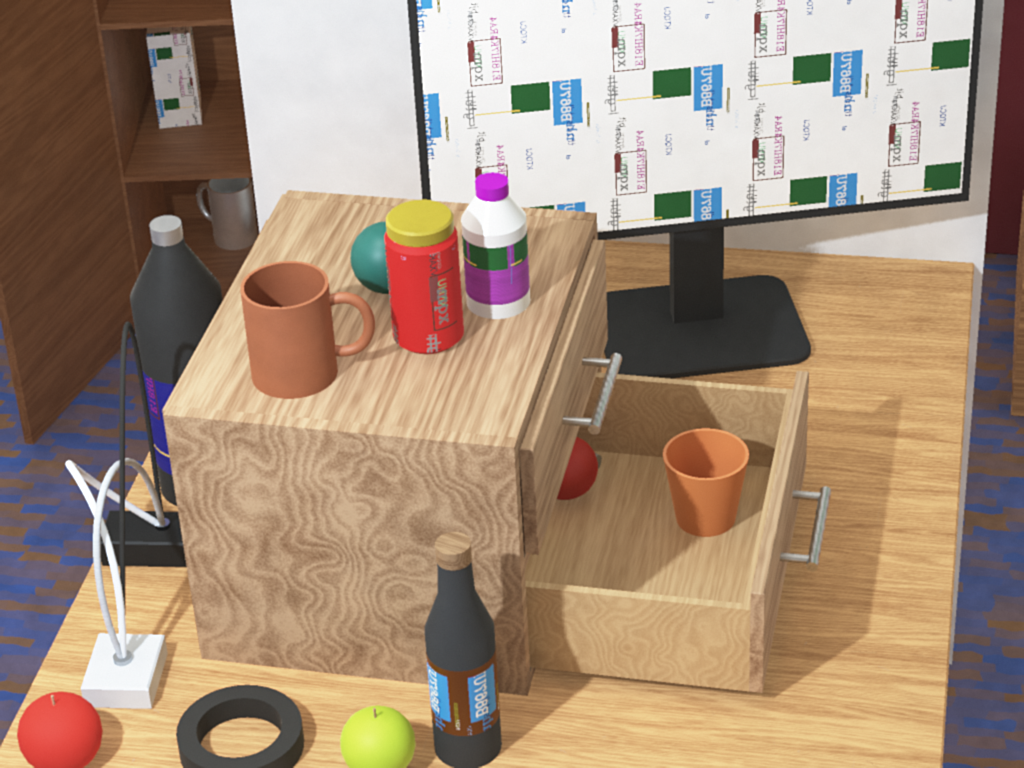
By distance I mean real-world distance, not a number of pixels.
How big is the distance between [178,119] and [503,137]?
1401 mm

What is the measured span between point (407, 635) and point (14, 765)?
367mm

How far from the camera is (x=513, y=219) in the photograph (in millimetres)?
2185

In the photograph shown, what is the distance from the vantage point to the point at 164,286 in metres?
2.340

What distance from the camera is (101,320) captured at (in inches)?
146.83

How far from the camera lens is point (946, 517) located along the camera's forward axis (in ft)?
7.924

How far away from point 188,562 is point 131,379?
1545mm

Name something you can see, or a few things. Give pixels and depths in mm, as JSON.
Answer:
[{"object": "monitor", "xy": [698, 136], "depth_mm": 2552}, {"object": "cup", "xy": [705, 479], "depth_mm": 2325}]

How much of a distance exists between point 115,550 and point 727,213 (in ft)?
2.415

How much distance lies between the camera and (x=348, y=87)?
9.203 feet

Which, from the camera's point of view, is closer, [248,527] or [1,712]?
[248,527]

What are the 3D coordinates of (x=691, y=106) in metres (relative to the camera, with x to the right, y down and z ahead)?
(0.185, -0.285, 2.530)

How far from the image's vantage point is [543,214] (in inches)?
93.44

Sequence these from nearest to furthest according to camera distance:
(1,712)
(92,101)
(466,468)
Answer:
(466,468) → (1,712) → (92,101)

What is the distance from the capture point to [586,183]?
2567 mm

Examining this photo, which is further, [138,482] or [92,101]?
[92,101]

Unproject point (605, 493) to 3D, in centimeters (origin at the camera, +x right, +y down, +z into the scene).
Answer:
(9.3, 10.9, 244.3)

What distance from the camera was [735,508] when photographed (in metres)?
2.374
